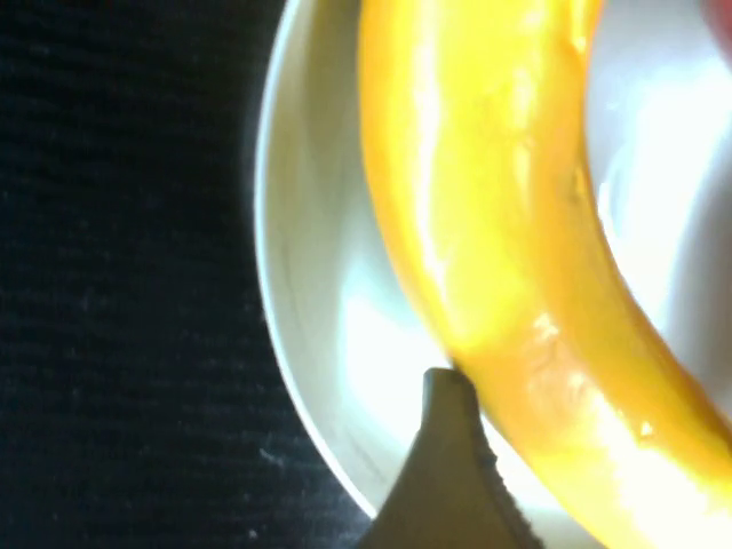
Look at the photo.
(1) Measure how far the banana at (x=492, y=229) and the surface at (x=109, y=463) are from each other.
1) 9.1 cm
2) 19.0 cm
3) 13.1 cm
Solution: 1
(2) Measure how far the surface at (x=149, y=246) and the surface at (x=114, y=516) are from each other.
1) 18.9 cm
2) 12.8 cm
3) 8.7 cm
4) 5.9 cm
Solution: 4
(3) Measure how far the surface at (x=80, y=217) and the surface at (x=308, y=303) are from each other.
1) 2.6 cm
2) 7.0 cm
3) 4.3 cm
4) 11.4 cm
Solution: 3
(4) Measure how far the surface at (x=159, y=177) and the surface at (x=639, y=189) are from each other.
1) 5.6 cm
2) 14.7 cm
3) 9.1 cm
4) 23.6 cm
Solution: 3
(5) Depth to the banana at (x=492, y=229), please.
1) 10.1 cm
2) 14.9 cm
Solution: 1
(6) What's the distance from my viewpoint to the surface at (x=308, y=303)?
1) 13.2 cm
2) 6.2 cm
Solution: 1
